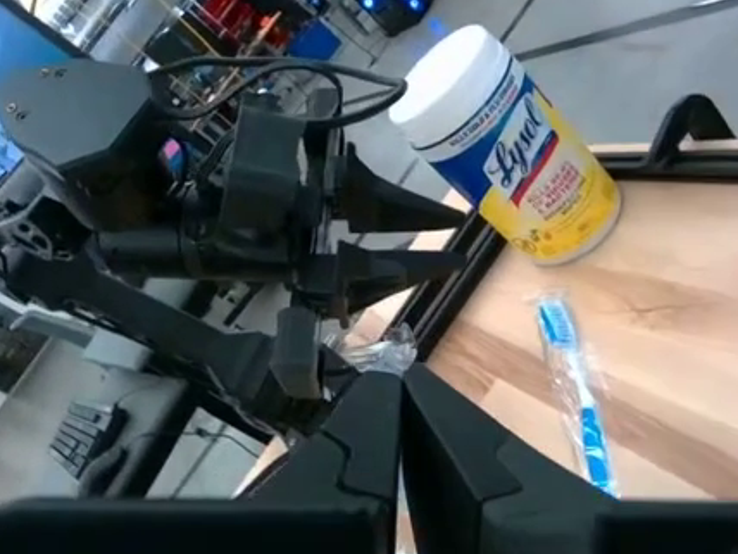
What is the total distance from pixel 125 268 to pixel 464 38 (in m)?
0.33

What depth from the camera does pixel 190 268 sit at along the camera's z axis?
1.015 ft

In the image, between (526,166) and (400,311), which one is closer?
(526,166)

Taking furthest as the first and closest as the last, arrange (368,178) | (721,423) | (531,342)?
(531,342) > (721,423) > (368,178)

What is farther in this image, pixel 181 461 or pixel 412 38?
pixel 412 38

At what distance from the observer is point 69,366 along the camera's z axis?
452.9 cm

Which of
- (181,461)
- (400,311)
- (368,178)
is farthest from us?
(181,461)

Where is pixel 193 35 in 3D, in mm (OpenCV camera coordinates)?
(-1602, -2203, 5064)

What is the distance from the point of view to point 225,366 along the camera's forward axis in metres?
0.53

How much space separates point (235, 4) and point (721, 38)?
432.6 centimetres

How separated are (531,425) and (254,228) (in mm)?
294

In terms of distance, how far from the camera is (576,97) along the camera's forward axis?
96.17 inches

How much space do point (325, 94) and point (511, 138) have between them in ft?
0.61

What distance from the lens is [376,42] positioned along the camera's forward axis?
5.27m

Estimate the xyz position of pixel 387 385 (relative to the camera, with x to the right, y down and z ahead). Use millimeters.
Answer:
(3, 18, 92)

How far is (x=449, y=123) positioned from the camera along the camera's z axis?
1.480ft

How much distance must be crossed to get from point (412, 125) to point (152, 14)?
17.530 feet

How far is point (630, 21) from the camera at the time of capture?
250.2cm

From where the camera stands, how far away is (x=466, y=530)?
0.06 meters

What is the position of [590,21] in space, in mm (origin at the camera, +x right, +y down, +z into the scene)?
(1067, -1231, 2755)

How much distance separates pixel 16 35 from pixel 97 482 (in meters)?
0.70

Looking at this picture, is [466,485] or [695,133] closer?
[466,485]

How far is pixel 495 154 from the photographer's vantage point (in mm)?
463
